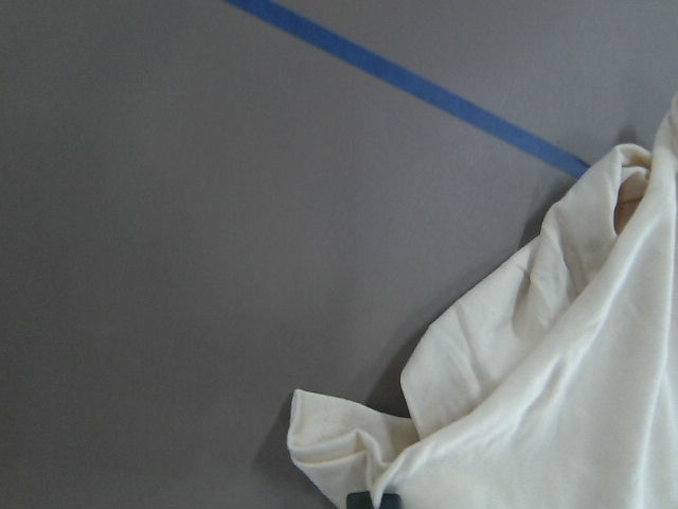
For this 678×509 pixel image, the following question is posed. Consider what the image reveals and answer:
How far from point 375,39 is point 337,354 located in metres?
0.140

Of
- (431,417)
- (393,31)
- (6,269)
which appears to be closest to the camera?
(6,269)

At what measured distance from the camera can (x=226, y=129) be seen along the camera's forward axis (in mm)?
197

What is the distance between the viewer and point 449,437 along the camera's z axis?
18.5 cm

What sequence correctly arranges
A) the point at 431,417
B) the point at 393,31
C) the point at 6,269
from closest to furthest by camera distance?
the point at 6,269 → the point at 431,417 → the point at 393,31

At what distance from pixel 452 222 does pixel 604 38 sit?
0.140 m

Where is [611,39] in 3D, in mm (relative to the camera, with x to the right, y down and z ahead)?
(144, -115, 259)

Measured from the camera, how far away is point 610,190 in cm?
22.5

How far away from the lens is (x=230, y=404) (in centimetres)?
18.1

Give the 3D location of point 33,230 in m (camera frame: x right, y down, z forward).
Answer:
(-0.107, -0.009, 0.172)

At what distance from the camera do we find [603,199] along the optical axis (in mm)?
225

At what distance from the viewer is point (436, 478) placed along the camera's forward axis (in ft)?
0.599

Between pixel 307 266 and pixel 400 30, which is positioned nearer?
pixel 307 266

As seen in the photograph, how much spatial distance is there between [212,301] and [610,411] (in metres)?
0.176

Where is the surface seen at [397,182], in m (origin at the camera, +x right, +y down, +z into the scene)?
(0.025, -0.032, 0.211)

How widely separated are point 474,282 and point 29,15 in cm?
20.7

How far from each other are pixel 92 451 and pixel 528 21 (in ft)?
0.878

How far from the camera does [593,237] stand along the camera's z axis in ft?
0.736

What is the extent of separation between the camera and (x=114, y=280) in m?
0.177

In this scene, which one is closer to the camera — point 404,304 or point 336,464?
point 336,464

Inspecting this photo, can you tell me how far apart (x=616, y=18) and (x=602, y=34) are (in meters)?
0.014

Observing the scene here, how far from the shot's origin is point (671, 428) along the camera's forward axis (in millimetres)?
221
